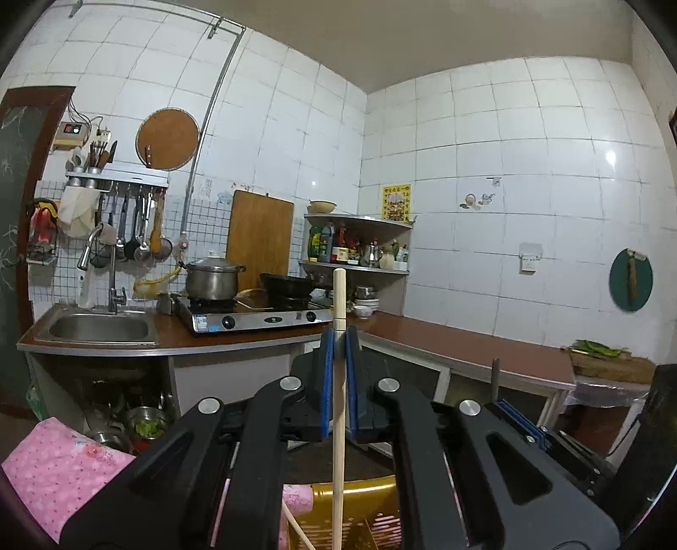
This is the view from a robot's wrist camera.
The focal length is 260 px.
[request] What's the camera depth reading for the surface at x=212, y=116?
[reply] 120 cm
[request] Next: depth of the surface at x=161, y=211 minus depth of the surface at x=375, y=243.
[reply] -64 cm
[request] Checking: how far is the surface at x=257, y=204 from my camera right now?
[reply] 149 cm
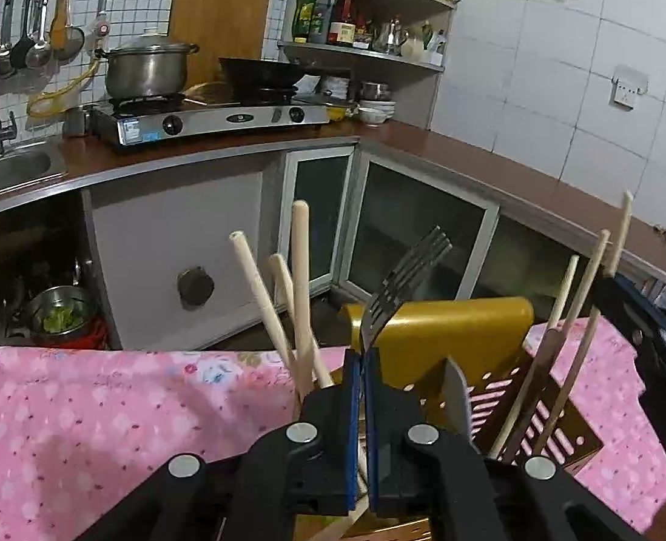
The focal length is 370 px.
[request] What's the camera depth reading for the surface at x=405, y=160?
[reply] 115 cm
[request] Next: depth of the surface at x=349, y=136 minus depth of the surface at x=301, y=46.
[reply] -21 cm
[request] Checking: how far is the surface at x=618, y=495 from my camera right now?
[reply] 23 cm
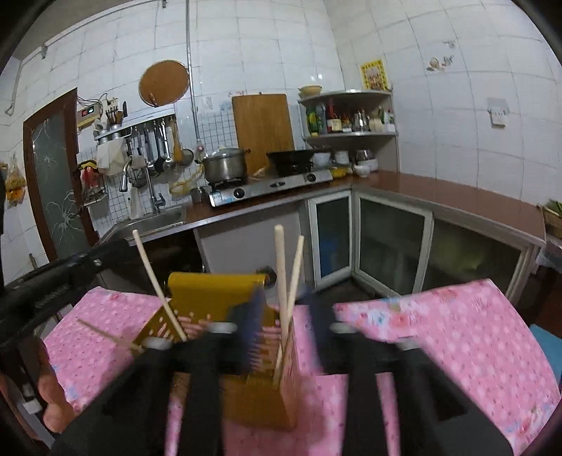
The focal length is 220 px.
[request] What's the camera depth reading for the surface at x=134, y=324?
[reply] 34 cm
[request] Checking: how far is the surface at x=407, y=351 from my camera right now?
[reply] 7 cm
